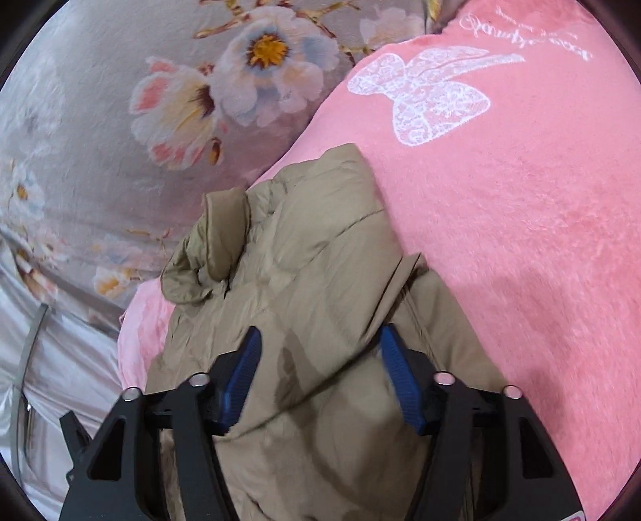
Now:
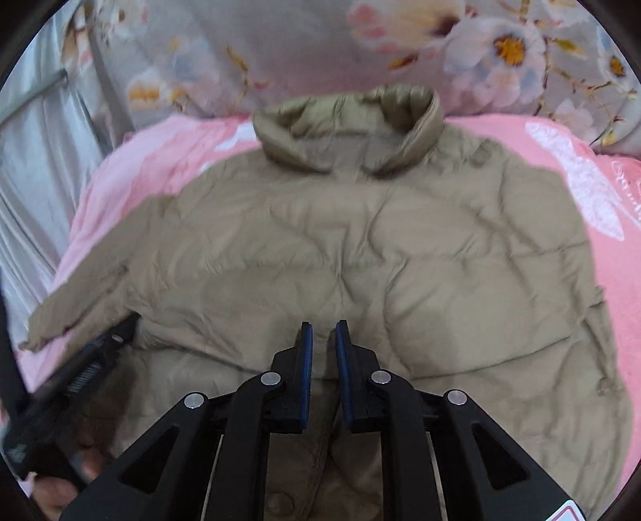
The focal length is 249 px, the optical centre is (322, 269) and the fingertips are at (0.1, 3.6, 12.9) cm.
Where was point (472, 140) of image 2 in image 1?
[263, 192]
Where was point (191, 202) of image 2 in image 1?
[166, 354]
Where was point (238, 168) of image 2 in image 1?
[180, 314]
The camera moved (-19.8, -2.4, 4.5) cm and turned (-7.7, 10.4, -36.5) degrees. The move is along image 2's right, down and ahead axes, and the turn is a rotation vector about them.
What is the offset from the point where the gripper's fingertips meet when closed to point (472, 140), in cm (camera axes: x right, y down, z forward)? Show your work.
In image 1: (263, 192)
Lens distortion: too large to triangulate
Estimated depth: about 20.8 cm
Right of the camera: about 16.4 cm
Down from the camera: about -14.1 cm
From the fingertips = (right, down, depth) - fingertips = (16.4, -14.1, 20.8) - (0.1, 3.6, 12.9) = (16.3, -17.7, 7.9) cm
Would the fingertips close on that exact spot? no
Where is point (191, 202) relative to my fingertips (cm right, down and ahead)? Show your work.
In image 1: (166, 354)
Lens distortion: too large to triangulate
Estimated depth: about 26.5 cm
Right of the camera: about -15.9 cm
Down from the camera: about -8.0 cm
From the fingertips = (right, down, depth) - fingertips = (-15.9, -8.0, 26.5) - (0.1, 3.6, 12.9) = (-16.0, -11.6, 13.6) cm
Would the fingertips close on that exact spot? no
